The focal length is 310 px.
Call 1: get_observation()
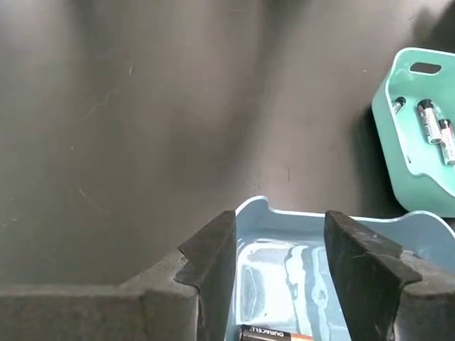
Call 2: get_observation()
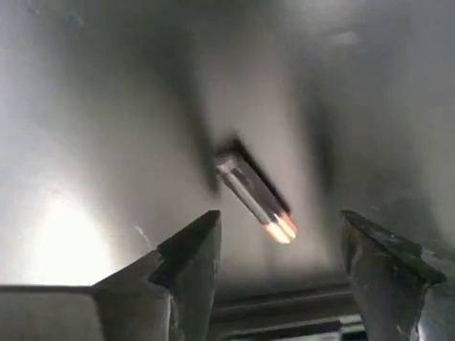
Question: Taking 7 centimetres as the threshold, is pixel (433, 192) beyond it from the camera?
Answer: yes

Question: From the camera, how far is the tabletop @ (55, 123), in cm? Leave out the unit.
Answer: 9.7

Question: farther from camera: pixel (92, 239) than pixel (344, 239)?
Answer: yes

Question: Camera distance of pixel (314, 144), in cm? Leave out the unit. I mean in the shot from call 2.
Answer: 10.5

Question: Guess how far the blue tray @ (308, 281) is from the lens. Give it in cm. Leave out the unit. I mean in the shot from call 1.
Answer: 21.5

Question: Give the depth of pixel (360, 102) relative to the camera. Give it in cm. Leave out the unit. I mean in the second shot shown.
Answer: 9.5

